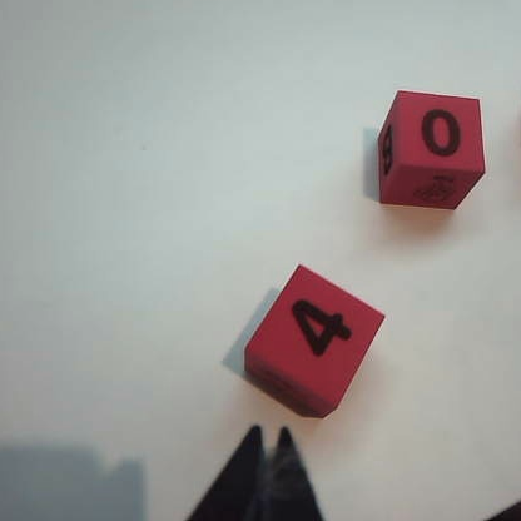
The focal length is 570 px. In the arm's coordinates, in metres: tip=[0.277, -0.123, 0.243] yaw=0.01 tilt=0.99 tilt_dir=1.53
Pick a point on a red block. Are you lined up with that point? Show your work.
Red block: at (306, 351)
Where the gripper would land if it went straight down: (267, 498)
Gap right in the picture: about 0.014 m
Gap up in the picture: about 0.061 m
Picture right, in the arm's axes = (cos(yaw), sin(yaw)) = (cos(0.01), sin(0.01)) = (1.000, 0.010)
Picture up, in the arm's axes = (-sin(yaw), cos(yaw)) = (-0.010, 1.000)
Move = gap right * picture right + gap up * picture up = 0.014 * (1.000, 0.010) + 0.061 * (-0.010, 1.000) = (0.013, 0.061) m
Target = tip + move = (0.277, -0.123) + (0.013, 0.061) = (0.290, -0.062) m
Distance to move = sqrt(0.013^2 + 0.061^2) = 0.062 m
Lined up (within 0.02 m)? 0.062 >= 0.02, so no
